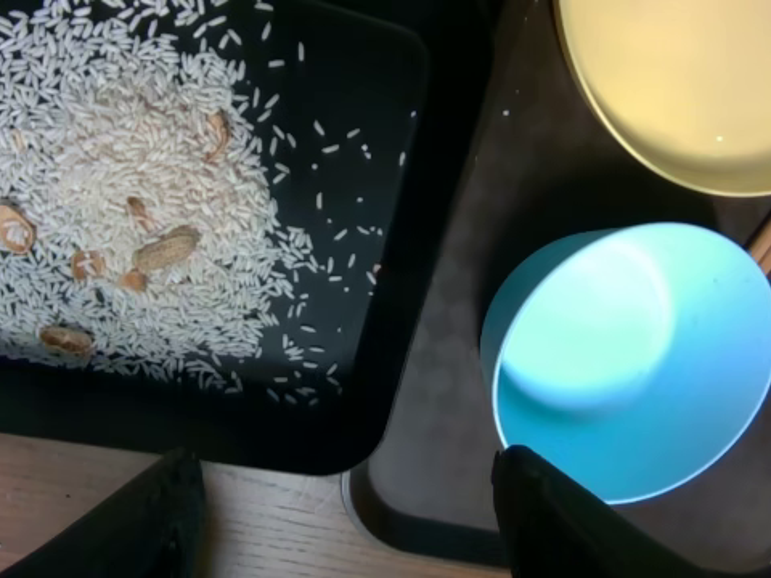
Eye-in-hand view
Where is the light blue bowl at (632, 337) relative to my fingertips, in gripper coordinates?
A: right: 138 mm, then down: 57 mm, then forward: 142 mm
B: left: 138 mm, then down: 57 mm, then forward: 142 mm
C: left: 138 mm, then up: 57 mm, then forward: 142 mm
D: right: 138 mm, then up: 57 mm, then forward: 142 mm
A
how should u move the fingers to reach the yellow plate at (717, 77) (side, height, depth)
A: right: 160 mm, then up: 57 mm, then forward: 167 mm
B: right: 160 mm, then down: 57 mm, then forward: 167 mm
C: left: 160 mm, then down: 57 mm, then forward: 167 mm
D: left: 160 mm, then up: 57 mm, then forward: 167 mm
A
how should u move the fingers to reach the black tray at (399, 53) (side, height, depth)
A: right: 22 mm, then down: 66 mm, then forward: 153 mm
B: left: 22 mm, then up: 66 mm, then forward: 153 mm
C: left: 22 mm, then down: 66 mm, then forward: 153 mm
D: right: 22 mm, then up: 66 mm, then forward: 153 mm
D
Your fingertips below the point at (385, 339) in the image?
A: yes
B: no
A
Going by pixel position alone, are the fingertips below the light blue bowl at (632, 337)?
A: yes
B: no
A
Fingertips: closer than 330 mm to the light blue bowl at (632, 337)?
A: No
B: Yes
B
